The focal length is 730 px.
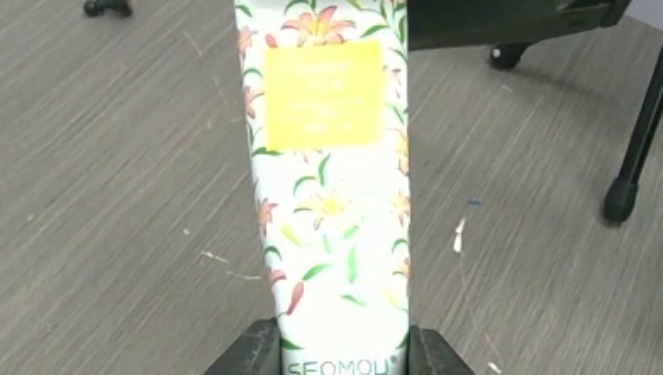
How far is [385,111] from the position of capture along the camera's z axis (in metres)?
0.145

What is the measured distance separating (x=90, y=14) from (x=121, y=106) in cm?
9.5

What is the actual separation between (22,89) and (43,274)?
151 mm

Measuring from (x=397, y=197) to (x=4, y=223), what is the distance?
0.354 metres

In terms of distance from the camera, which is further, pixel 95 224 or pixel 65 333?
pixel 95 224

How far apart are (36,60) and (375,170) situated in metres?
0.440

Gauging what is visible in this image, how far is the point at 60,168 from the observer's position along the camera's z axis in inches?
18.09

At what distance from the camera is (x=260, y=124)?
14.6cm

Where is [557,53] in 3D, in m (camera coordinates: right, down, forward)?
(0.174, -0.102, 0.569)

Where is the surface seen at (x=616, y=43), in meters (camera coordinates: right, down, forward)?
(0.225, -0.113, 0.583)

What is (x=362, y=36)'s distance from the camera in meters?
0.150

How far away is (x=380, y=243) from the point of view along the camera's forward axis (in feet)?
0.447

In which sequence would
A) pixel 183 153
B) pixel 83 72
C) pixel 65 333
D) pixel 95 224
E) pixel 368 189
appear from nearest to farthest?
1. pixel 368 189
2. pixel 65 333
3. pixel 95 224
4. pixel 183 153
5. pixel 83 72

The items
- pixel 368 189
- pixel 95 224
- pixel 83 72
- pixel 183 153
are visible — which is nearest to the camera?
pixel 368 189

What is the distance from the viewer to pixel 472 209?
464mm

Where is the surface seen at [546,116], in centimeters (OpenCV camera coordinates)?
(15.4, -5.0, 52.4)

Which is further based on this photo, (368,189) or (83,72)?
(83,72)

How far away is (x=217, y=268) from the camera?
421 mm

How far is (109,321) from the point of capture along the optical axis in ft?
1.295

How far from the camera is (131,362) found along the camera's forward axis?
380mm

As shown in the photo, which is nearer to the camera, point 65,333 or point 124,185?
point 65,333

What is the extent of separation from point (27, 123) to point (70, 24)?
0.100 m

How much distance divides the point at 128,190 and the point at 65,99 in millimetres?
92
